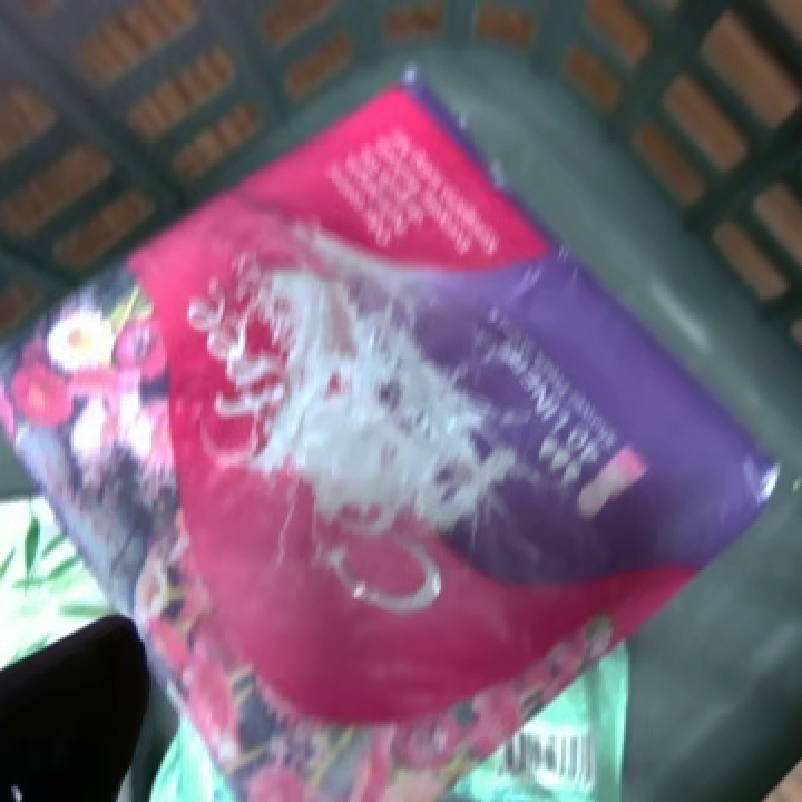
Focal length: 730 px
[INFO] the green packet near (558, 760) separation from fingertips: 114 mm
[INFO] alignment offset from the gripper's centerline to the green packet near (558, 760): 13 mm to the right and 97 mm down
